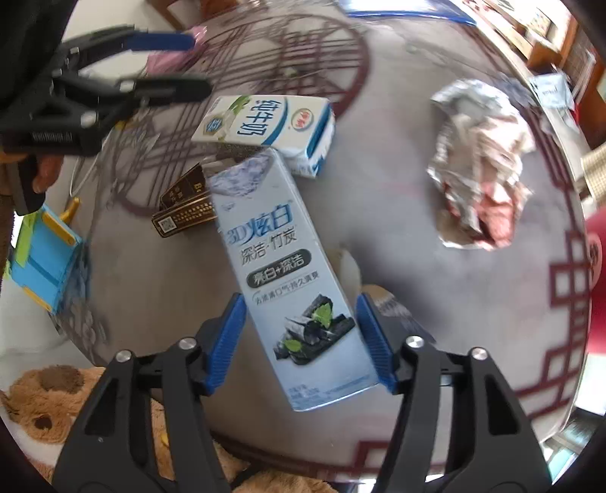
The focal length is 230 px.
Input: Need depth of the surface at (495,303) from the camera. In cm, please. Just the number.
Output: 11.6
Input: Where in the image do you see the toothpaste box, and how far from the camera (in cm)? (Use null if it's out of view.)
Output: (287,273), 11.2cm
